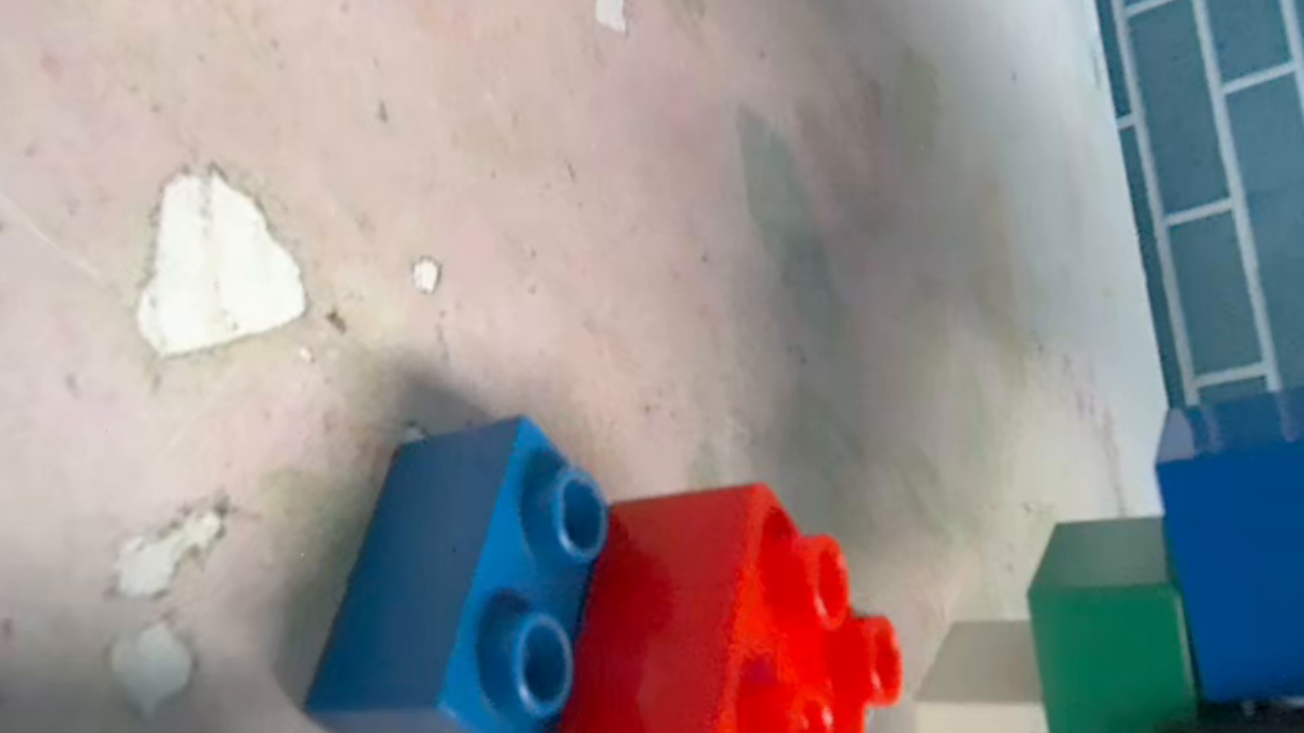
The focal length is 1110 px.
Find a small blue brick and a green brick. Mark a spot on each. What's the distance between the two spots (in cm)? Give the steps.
Small blue brick: at (448, 661), depth ≈ 10.2 cm
Green brick: at (1107, 620), depth ≈ 15.5 cm
Difference in the image plane ≈ 8.8 cm
Depth difference = 15.5 - 10.2 = 5.3 cm
Straight-line distance = √(difference in the image plane² + depth difference²) = √(8.8² + 5.3²) = 10.3 cm
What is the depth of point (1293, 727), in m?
0.14
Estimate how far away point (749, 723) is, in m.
0.10
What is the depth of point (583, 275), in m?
0.16
